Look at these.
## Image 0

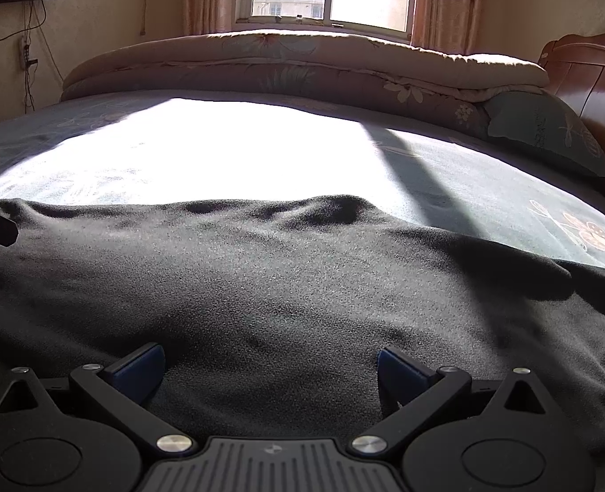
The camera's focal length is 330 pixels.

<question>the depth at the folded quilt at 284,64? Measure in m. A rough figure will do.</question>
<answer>approx. 0.91 m</answer>
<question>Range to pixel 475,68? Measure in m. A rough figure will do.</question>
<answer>approx. 0.79 m</answer>
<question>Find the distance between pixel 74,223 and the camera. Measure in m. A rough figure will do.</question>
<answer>approx. 0.21 m</answer>
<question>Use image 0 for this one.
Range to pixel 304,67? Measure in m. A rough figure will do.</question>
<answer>approx. 0.90 m</answer>
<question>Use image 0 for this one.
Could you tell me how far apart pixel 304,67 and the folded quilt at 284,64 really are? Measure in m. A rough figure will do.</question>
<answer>approx. 0.06 m</answer>
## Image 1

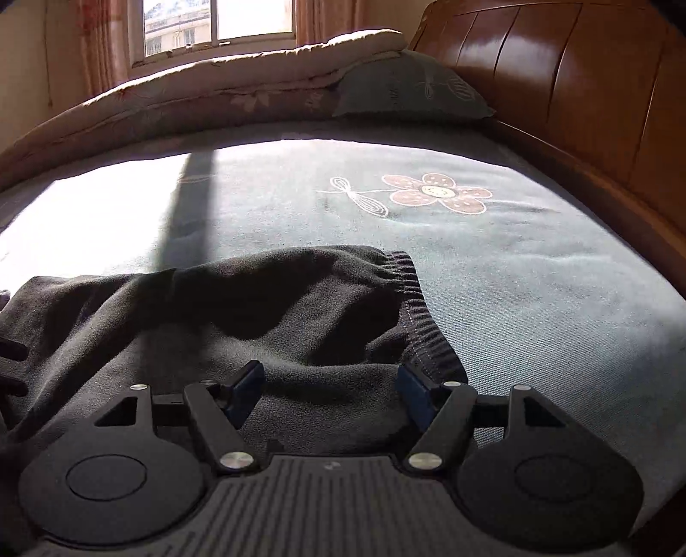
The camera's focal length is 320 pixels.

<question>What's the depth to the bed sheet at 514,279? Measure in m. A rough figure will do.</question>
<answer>approx. 0.26 m</answer>
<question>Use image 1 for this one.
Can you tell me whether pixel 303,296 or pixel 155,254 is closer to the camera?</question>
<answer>pixel 303,296</answer>
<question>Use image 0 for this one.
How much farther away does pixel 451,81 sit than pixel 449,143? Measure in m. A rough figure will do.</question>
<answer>approx. 0.20 m</answer>
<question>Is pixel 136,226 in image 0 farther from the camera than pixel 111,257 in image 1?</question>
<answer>no</answer>
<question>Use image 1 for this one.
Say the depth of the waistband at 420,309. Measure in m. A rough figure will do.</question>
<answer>approx. 0.20 m</answer>
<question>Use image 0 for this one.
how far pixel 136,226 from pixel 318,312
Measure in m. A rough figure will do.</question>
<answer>approx. 0.15 m</answer>
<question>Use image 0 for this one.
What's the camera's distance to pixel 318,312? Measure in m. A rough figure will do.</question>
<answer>approx. 0.17 m</answer>
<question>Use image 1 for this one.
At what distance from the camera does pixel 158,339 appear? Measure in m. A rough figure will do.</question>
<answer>approx. 0.21 m</answer>
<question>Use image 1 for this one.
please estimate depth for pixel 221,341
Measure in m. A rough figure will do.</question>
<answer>approx. 0.21 m</answer>
